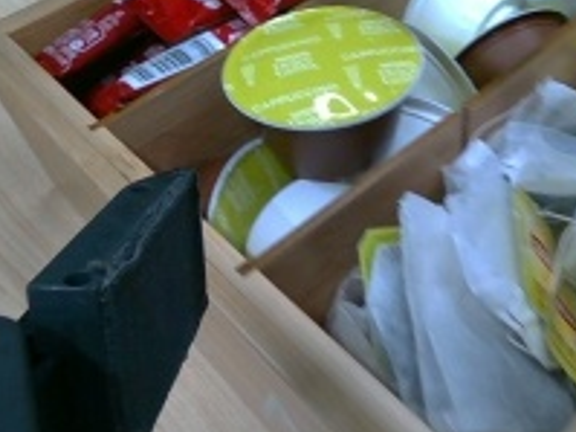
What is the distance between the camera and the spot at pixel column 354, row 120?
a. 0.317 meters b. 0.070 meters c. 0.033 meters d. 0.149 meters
d.
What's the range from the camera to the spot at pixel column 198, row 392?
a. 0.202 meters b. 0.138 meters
a.
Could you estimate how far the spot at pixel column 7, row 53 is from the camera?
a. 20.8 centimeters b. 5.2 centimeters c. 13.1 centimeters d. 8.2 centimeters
a.
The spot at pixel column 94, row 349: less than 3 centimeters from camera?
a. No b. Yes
a.
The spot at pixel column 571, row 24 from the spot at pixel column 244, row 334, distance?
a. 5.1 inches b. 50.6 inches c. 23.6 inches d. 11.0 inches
a.
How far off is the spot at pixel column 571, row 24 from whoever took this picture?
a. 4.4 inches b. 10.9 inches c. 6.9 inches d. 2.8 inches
c.
